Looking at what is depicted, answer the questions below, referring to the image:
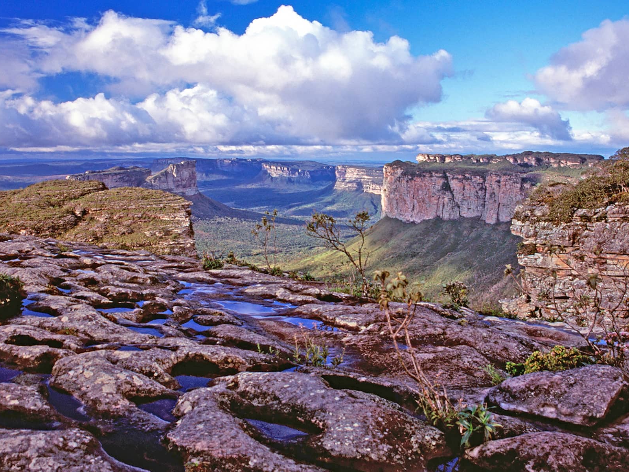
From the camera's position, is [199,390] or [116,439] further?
[199,390]

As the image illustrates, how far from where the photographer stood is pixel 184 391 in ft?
26.2

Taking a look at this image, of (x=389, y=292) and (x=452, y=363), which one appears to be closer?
(x=452, y=363)

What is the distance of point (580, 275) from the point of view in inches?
425

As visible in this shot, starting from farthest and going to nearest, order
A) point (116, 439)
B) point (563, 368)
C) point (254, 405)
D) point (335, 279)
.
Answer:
1. point (335, 279)
2. point (563, 368)
3. point (254, 405)
4. point (116, 439)

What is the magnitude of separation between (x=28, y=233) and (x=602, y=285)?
43.2 meters

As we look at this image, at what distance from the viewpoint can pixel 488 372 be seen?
9808 millimetres

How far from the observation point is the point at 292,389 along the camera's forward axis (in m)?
7.60

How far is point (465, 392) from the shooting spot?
8.58m

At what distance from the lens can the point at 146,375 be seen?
26.9ft

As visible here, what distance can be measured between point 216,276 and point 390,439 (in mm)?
16968

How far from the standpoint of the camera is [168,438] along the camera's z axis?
20.0 feet

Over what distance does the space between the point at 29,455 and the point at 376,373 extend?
7.09 metres

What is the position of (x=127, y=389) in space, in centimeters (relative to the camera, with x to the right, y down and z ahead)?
(-335, 275, 732)

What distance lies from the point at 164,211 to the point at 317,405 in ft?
142

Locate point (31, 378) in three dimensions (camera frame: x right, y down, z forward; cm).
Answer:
(-530, 267, 769)

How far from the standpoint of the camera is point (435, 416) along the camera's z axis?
6920 mm

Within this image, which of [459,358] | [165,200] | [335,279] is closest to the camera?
[459,358]

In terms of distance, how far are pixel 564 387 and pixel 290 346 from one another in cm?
667

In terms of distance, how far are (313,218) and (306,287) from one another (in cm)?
572

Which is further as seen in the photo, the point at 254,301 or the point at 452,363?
the point at 254,301

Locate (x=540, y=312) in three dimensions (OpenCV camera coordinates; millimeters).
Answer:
(14018, 4723, 24863)

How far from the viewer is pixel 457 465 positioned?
19.7 ft
